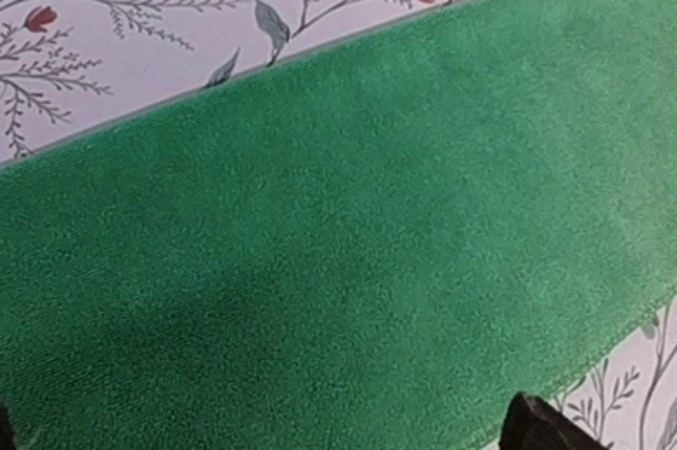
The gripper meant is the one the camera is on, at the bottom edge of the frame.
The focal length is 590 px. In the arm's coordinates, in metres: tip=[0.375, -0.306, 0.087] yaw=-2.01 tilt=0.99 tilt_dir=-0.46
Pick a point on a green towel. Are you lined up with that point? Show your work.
Green towel: pixel (258, 303)
Where the gripper would land if lowered vertically: (250, 447)
Gap right in the picture ≈ 0.002 m
Gap up in the picture ≈ 0.045 m
Picture right, in the arm's axes = (cos(yaw), sin(yaw)) = (cos(-2.01), sin(-2.01)) = (-0.425, -0.905)
Picture up, in the arm's axes = (-sin(yaw), cos(yaw)) = (0.905, -0.425)
Move = gap right * picture right + gap up * picture up = 0.002 * (-0.425, -0.905) + 0.045 * (0.905, -0.425) = (0.040, -0.021) m
New position = tip + move = (0.375, -0.306) + (0.040, -0.021) = (0.415, -0.327) m
Distance to move = sqrt(0.040^2 + (-0.021)^2) = 0.045 m
Lined up (within 0.02 m)? 0.045 >= 0.02, so no
